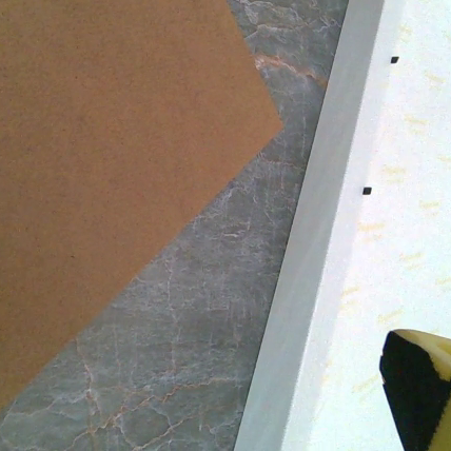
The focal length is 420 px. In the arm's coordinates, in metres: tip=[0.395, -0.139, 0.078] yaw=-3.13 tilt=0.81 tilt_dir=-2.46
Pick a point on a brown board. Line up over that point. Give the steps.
Brown board: pixel (51, 102)
Going straight down, the gripper lands at: (61, 303)
Offset right in the image ≈ -0.003 m
Offset up in the image ≈ 0.069 m
Image right, in the arm's axes = (cos(yaw), sin(yaw)) = (cos(-3.13), sin(-3.13)) = (-1.000, -0.012)
Image up, in the arm's axes = (-sin(yaw), cos(yaw)) = (0.012, -1.000)
Move = offset right × image right + offset up × image up = -0.003 × (-1.000, -0.012) + 0.069 × (0.012, -1.000) = (0.004, -0.069) m
Target = tip + move = (0.395, -0.139) + (0.004, -0.069) = (0.399, -0.208) m
Length of the move = √(0.004² + (-0.069)²) = 0.069 m
Already lined up (within 0.02 m)? 0.069 ≥ 0.02, so no
